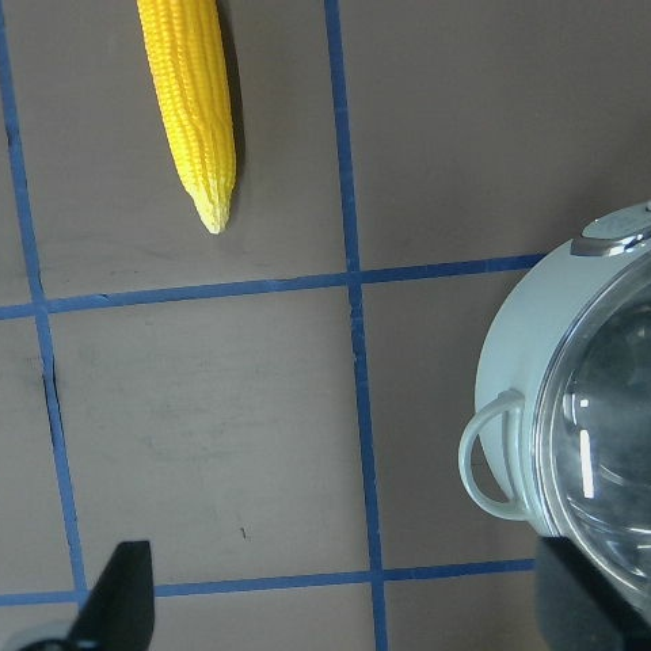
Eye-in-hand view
Would the hand remain short of the yellow corn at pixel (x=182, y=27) following a 500 mm forward move along its axis?
Options: Yes | No
No
In the gripper's own frame, what is the left/right and up/down move toward the yellow corn?
Options: right: 81 mm / up: 223 mm | right: 81 mm / down: 223 mm | left: 81 mm / up: 223 mm | left: 81 mm / down: 223 mm
left: 81 mm / up: 223 mm
